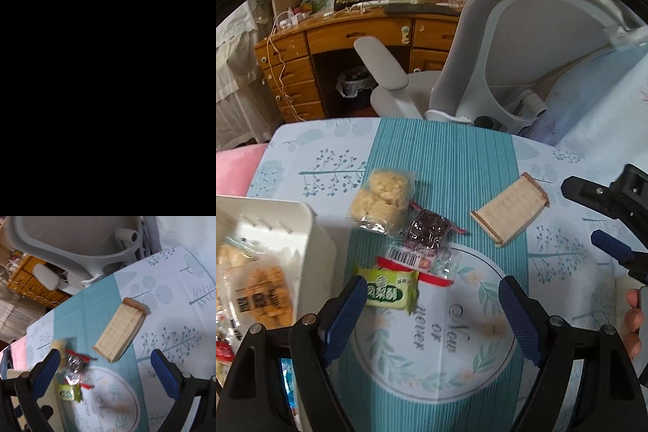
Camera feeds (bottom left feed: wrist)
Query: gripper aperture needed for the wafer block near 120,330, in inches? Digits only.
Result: 2.3
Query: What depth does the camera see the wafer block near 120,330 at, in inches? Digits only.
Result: 8.8
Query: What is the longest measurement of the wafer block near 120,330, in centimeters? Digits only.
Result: 12.8
